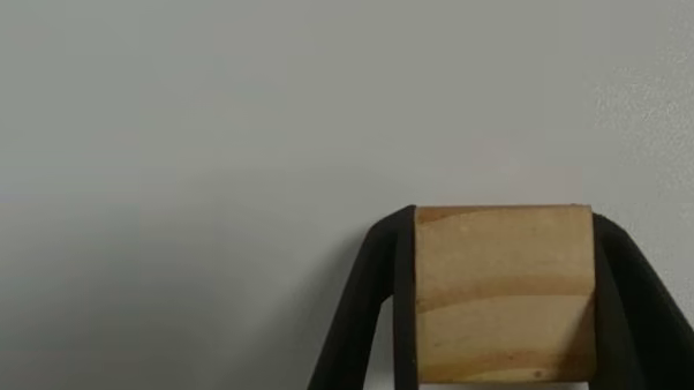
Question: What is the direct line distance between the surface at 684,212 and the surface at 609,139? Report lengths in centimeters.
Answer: Straight line: 1.9 centimeters.

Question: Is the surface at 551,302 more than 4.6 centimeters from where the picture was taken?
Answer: yes

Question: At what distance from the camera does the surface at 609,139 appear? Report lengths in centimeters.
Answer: About 13.1 centimeters.

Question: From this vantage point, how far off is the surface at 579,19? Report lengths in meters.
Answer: It's roughly 0.134 meters from the lens.

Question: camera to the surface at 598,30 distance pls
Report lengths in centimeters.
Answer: Roughly 13.4 centimeters from the viewpoint.

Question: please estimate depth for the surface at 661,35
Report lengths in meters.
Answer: It's roughly 0.131 meters from the lens.

